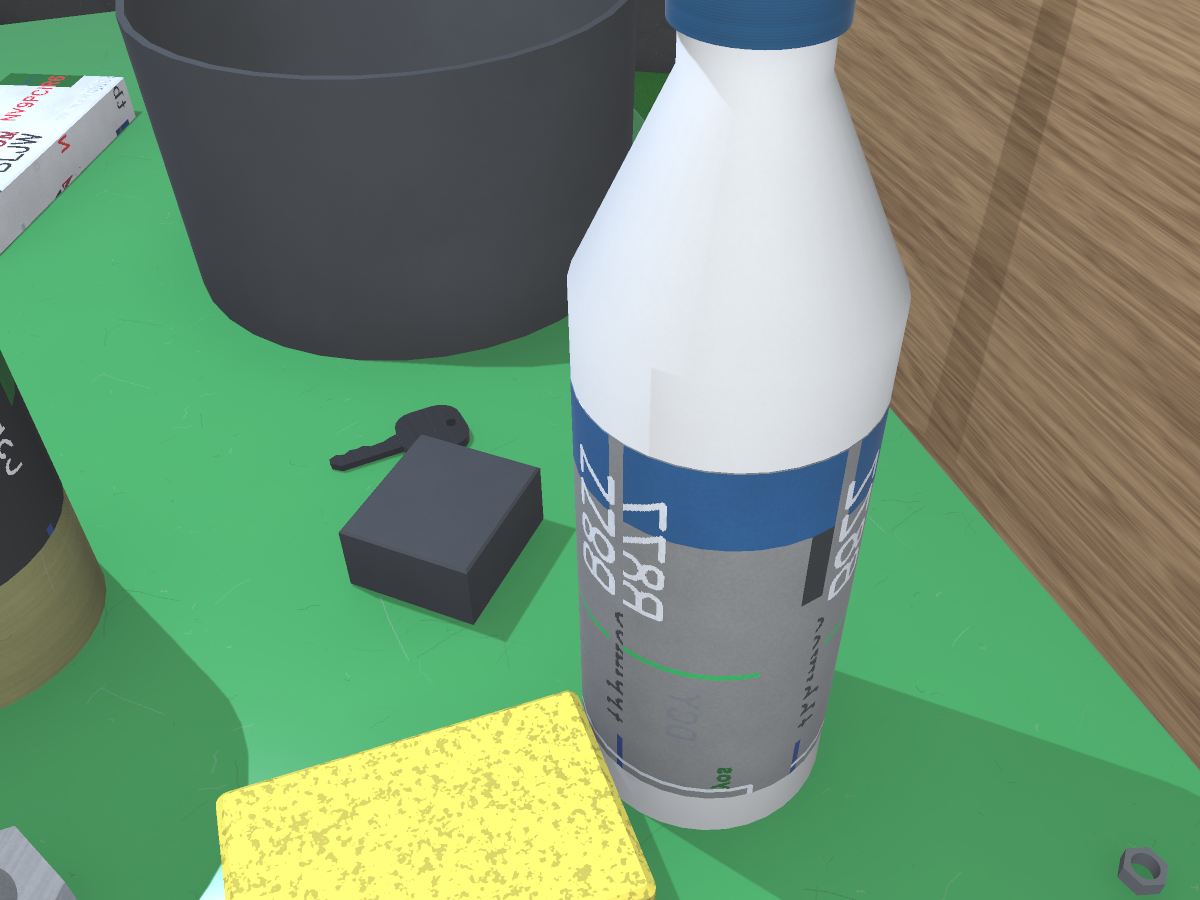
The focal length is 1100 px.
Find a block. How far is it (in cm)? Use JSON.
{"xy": [443, 528], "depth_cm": 32.8}
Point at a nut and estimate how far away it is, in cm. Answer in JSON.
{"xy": [1148, 862], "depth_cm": 26.9}
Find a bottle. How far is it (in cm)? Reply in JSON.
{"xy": [728, 413], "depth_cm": 18.9}
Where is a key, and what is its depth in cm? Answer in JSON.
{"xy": [406, 433], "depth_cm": 39.3}
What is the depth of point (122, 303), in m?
0.465
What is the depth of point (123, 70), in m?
0.652
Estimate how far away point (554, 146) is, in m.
0.398
